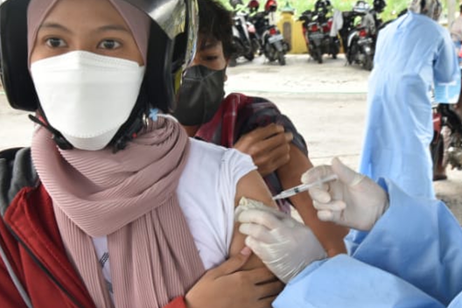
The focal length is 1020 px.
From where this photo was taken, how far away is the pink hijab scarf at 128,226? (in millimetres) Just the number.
1424
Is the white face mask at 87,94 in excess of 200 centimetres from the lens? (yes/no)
No
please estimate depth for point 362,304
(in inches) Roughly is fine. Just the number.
55
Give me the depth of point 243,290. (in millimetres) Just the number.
1405
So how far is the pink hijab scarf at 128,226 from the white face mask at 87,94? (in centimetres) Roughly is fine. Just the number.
19
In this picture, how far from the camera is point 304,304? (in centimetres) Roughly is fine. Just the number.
141
